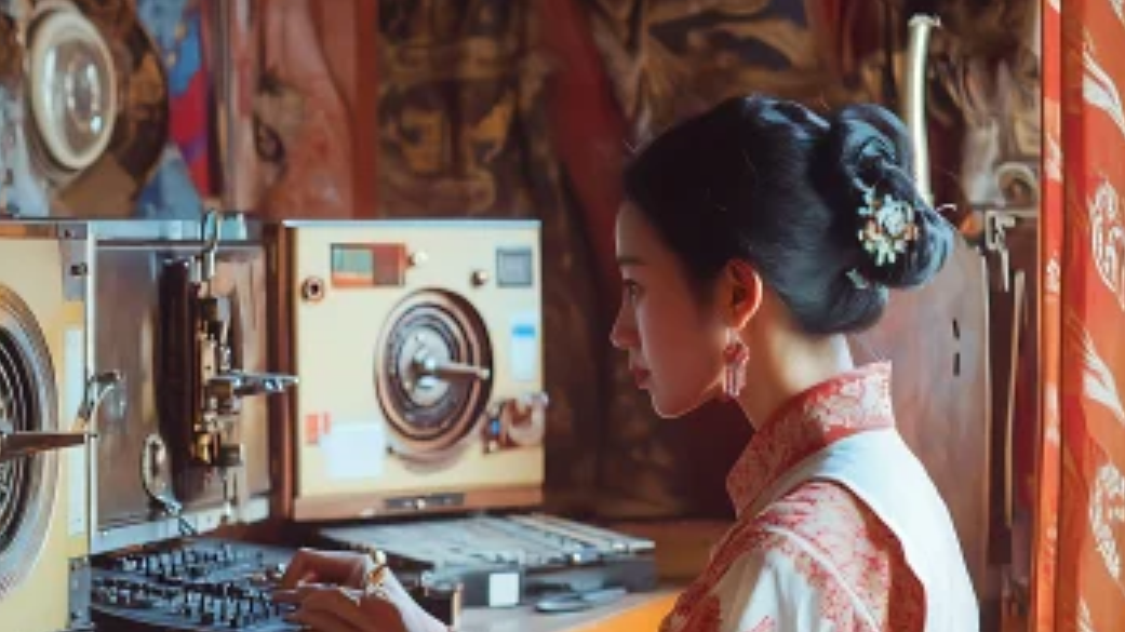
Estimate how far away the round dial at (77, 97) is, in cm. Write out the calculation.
Edges: (63, 0), (71, 174)
Physical size ≈ 28.1 cm
Apparent size = √((71 - 63)² + (174 - 0)²) = 174 px
Focal length ≈ 2230 px
Distance from the camera = focal length × physical size / apparent size = 2230 × 28.1 / 174 = 360.1 cm
